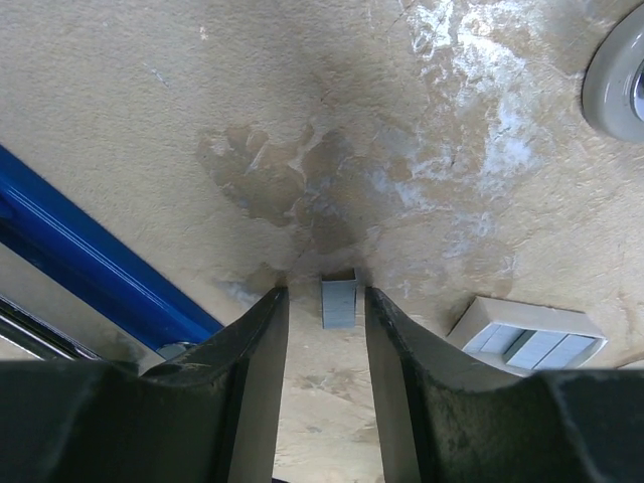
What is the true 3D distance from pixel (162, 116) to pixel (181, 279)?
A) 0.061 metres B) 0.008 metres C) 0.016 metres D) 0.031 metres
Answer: A) 0.061 metres
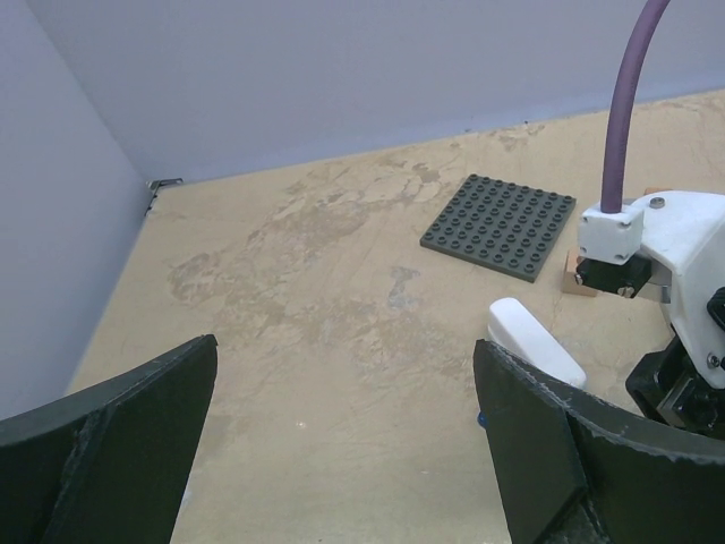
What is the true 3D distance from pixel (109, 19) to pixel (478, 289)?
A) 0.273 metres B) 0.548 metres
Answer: B) 0.548 metres
